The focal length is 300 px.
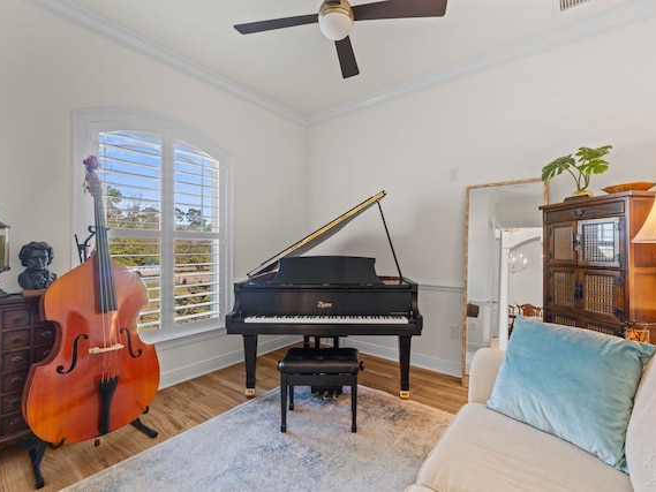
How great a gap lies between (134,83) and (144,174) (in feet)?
2.48

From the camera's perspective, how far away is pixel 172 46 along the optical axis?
268 centimetres

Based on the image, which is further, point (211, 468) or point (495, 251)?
point (495, 251)

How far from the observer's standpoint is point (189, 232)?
296 cm

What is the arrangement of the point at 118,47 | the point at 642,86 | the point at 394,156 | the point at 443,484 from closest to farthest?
the point at 443,484
the point at 642,86
the point at 118,47
the point at 394,156

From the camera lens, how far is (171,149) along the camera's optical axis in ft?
9.23

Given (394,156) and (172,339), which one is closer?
(172,339)

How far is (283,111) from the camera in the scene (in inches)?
148

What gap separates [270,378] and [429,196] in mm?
2426

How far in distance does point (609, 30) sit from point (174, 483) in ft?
13.7

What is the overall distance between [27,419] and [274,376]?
68.5 inches

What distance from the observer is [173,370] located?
2795mm

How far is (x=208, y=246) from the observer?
3.12 m

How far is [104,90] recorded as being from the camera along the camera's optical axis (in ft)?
7.97

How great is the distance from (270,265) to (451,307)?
1.84 meters

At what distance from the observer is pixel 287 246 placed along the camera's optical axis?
3.87m

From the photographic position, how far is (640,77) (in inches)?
82.0

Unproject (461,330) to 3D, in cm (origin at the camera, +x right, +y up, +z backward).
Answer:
(133, -83, -289)

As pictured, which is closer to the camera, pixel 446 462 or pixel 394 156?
pixel 446 462

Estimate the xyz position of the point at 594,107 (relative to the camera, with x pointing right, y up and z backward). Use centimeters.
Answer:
(209, 108, -226)

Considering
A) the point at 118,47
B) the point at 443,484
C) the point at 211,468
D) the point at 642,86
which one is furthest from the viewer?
the point at 118,47

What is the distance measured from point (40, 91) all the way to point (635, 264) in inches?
159

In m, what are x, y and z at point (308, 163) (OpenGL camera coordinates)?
(-0.26, 1.14, -4.13)
